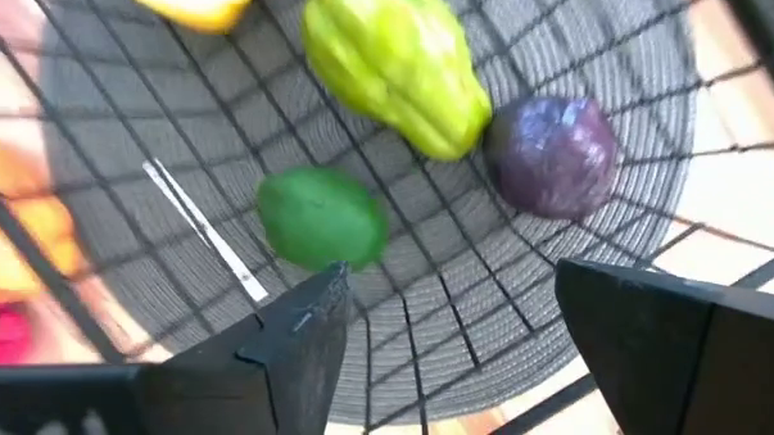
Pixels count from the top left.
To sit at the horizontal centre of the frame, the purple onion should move left.
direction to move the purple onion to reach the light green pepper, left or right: left
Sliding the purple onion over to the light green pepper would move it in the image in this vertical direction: up.
